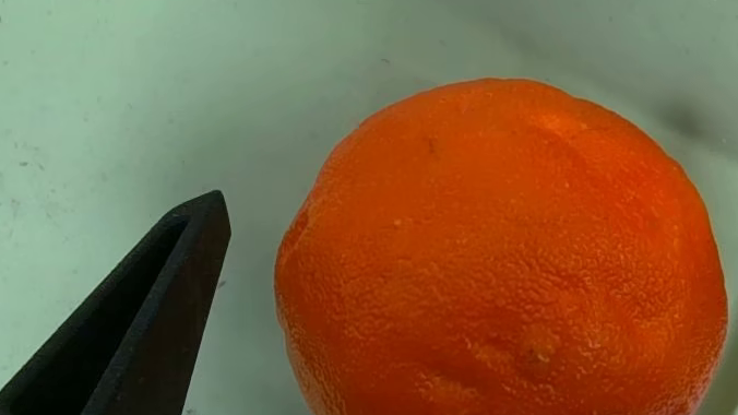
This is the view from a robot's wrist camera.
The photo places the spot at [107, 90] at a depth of 16.6 centimetres.
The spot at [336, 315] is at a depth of 9.0 centimetres.
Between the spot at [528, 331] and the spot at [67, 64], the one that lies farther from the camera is the spot at [67, 64].
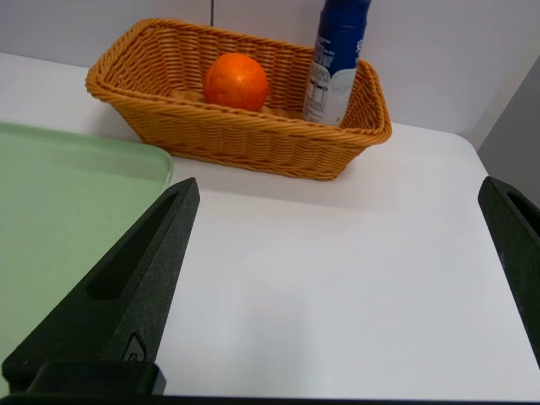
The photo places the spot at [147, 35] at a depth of 44.6 centimetres.
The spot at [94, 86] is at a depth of 33.5 centimetres.
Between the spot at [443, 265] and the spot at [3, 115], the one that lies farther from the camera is the spot at [3, 115].
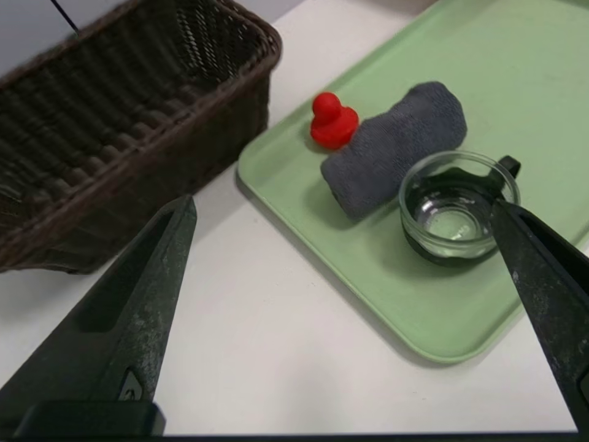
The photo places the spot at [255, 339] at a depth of 29.3 centimetres.
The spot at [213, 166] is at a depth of 37.1 centimetres.
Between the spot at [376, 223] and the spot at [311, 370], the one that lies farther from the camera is the spot at [376, 223].
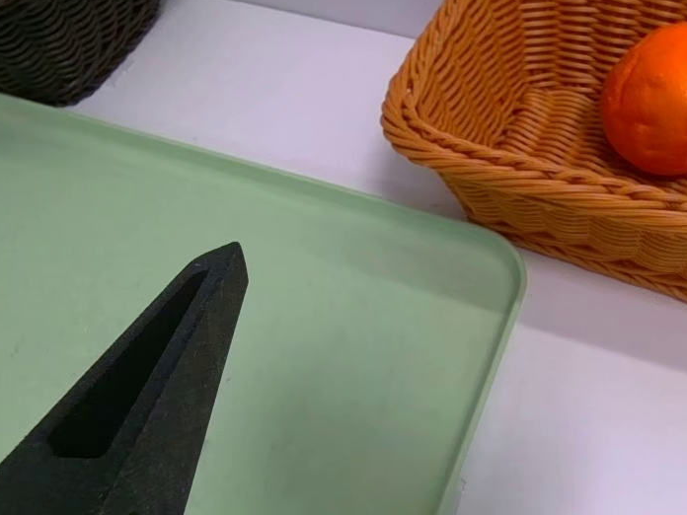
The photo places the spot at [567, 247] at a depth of 31.1 centimetres.
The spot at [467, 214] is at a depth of 33.8 centimetres.
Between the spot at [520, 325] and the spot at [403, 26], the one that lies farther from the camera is the spot at [403, 26].
